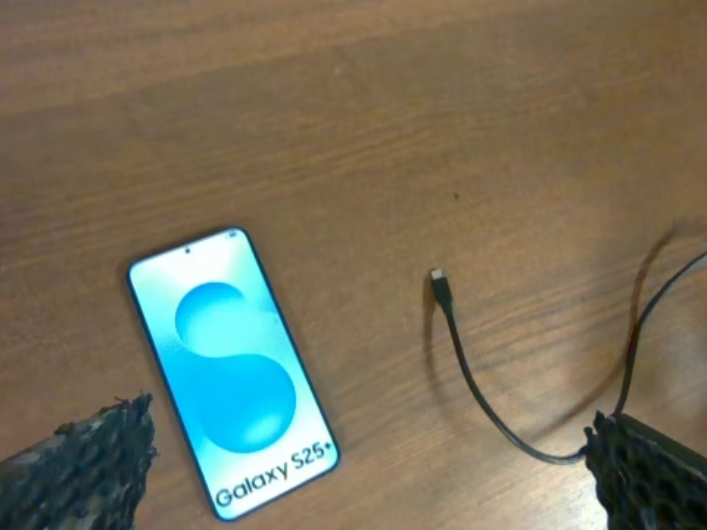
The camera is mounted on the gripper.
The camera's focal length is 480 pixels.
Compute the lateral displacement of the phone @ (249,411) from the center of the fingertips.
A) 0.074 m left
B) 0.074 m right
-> A
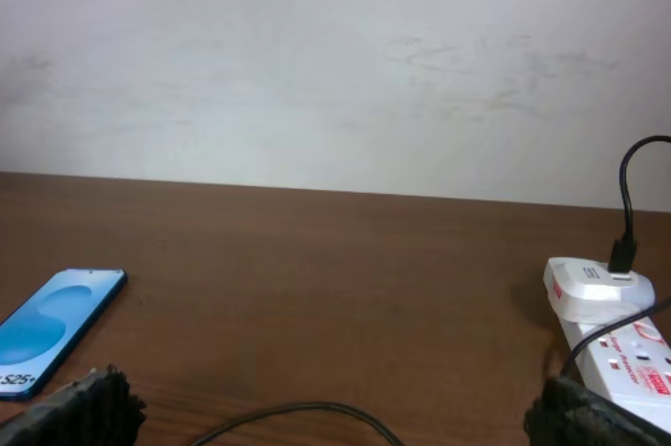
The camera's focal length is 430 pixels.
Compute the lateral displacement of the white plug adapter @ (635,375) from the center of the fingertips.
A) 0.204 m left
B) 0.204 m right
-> B
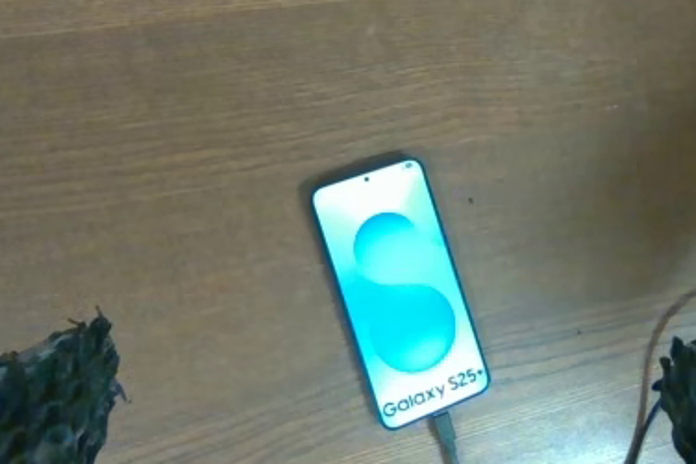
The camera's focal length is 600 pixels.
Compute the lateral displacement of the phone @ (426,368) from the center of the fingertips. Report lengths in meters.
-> 0.016 m right
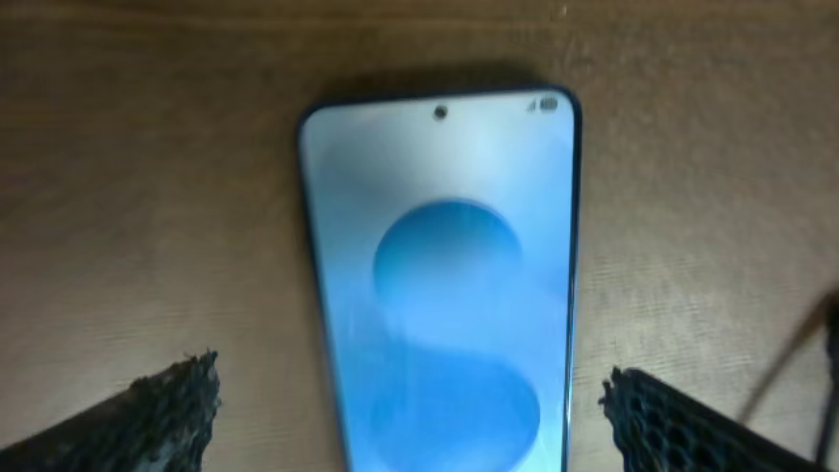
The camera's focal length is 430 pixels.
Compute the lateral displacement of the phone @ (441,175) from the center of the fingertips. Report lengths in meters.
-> 0.006 m right
